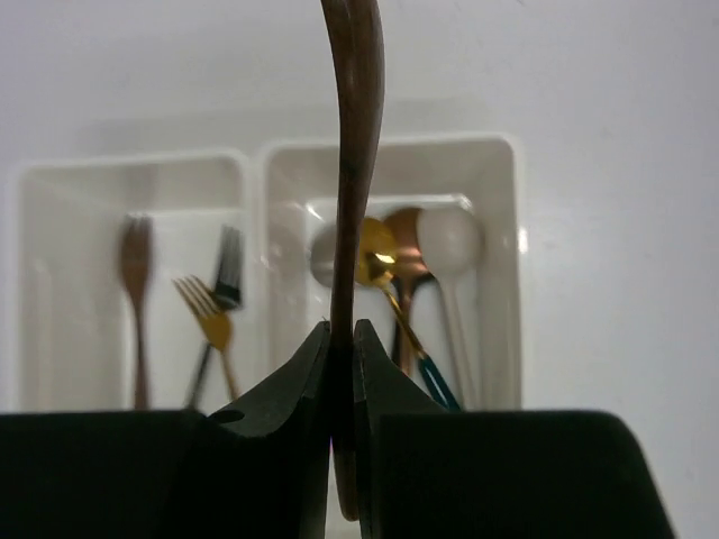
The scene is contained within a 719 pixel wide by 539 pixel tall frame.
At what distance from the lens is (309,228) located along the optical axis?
318mm

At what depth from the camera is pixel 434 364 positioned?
295 mm

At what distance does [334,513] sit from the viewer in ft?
0.350

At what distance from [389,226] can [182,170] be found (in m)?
0.129

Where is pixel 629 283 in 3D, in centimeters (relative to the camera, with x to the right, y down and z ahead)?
(18.7, 0.8, 30.7)

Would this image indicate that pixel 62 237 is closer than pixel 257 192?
No

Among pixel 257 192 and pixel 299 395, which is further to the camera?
pixel 257 192

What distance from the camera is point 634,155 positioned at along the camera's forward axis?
31.1cm

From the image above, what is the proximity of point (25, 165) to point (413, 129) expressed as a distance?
0.794 ft

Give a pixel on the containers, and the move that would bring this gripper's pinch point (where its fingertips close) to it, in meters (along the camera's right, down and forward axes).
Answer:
(256, 225), offset (-0.049, -0.044, 0.081)

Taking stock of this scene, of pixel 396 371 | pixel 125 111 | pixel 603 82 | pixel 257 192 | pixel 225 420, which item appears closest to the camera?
pixel 225 420

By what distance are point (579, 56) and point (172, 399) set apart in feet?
1.262

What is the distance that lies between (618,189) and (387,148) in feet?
0.603

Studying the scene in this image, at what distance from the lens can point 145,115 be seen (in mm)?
336

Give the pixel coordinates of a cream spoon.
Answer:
(451, 243)

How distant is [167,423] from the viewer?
34 mm

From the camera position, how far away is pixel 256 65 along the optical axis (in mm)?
332

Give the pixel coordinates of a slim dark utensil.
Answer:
(355, 135)

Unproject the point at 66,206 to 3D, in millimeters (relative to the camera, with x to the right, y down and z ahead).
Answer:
(-182, -41, 272)

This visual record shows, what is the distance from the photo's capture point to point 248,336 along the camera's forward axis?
1.041 ft
